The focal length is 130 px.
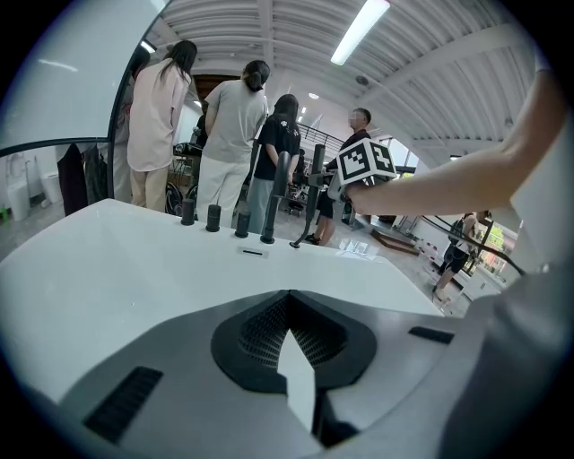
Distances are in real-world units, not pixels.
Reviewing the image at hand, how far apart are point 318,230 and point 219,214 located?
1.461 meters

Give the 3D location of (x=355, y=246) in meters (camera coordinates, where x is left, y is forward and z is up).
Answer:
(-1.231, 2.268, -0.358)

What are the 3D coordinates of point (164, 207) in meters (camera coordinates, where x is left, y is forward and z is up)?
(0.920, 0.811, 0.147)

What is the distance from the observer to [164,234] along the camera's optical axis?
0.334 m

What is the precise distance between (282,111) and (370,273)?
1292mm

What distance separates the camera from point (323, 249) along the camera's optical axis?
0.550 m

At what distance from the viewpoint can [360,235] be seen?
3.016 metres

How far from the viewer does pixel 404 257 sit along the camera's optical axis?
257.5 centimetres

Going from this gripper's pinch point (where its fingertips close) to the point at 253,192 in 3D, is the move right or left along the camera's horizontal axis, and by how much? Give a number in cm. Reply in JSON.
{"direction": "left", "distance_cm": 30.3}

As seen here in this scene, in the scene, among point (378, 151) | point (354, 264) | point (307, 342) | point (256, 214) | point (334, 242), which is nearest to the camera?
point (307, 342)

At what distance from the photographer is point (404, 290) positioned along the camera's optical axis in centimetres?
43.7

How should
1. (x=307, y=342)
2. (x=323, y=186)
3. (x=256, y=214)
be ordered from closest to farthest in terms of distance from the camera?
(x=307, y=342) < (x=323, y=186) < (x=256, y=214)

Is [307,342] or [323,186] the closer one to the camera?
[307,342]

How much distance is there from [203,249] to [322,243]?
1.461 meters

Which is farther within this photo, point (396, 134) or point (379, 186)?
point (396, 134)

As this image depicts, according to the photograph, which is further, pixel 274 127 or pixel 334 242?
pixel 334 242

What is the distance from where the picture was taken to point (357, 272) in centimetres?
48.6

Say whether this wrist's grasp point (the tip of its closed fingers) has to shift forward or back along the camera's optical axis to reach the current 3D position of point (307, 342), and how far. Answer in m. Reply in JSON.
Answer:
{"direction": "back", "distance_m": 0.029}

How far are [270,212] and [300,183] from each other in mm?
2164

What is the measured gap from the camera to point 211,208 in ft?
1.311

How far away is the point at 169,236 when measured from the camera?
339 millimetres

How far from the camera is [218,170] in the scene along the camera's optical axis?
815 mm

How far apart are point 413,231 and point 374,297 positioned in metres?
5.284

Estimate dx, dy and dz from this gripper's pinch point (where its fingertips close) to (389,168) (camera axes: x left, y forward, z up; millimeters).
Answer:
(-165, 76, 153)

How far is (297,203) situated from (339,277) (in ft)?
8.161

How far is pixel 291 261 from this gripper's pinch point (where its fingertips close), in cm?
33.6

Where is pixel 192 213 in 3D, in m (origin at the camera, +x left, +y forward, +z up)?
(0.320, 0.405, 0.045)
